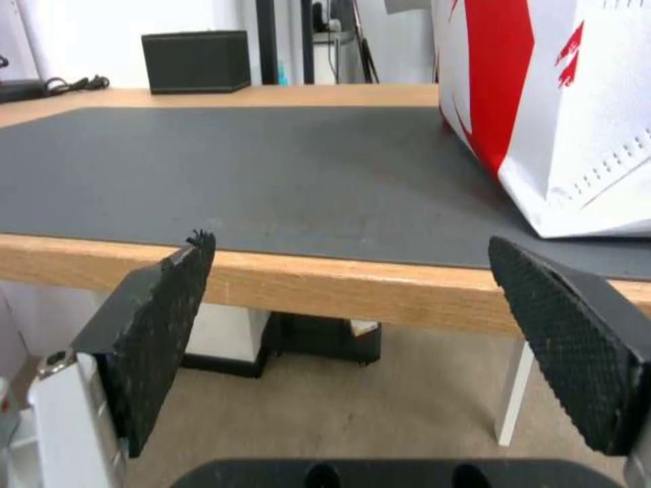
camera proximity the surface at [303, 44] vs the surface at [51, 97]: the surface at [51, 97]
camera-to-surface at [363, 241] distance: 226 mm
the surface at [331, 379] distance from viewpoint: 1172 mm
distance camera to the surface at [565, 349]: 88 mm
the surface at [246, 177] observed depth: 325 mm
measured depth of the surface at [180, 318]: 103 mm
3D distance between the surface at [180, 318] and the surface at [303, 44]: 1506 mm
